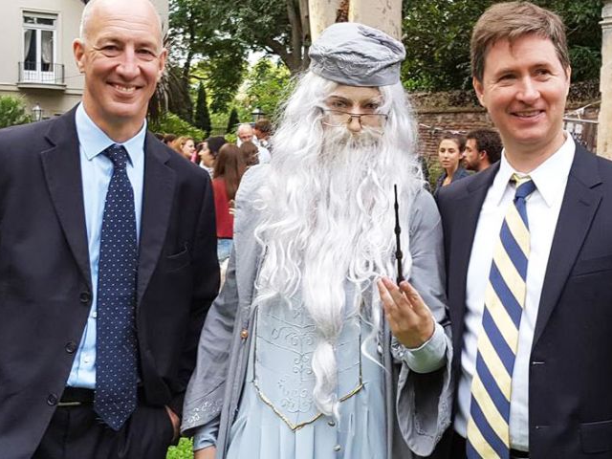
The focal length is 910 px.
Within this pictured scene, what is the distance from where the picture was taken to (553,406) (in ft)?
8.00

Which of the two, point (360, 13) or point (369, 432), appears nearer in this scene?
point (369, 432)

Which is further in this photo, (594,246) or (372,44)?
(372,44)

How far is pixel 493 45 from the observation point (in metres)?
2.66

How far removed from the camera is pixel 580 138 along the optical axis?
10582mm

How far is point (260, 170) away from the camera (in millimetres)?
3059

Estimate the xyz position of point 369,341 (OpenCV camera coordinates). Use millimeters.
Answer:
(191, 337, 2729)

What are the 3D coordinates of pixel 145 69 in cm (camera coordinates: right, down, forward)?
(-48, -49, 277)

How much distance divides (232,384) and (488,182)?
1012mm

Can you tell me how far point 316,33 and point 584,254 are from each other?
3842 millimetres

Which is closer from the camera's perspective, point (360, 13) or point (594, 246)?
point (594, 246)

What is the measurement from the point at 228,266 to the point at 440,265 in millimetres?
705

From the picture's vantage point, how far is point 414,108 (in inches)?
124

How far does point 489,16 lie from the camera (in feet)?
8.87

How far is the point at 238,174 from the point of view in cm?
885

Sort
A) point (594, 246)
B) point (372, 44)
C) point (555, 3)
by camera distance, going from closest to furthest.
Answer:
point (594, 246), point (372, 44), point (555, 3)

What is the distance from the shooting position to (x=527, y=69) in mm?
2593

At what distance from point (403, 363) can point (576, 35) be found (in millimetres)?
14873

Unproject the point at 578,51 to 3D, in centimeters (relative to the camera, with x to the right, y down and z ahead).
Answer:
(468, -307, 1559)

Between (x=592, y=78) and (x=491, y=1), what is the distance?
2.76 metres

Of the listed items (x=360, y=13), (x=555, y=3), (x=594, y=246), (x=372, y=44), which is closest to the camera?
(x=594, y=246)

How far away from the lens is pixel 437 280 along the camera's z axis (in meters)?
2.76

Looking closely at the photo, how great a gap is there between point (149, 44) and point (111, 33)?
0.12 m
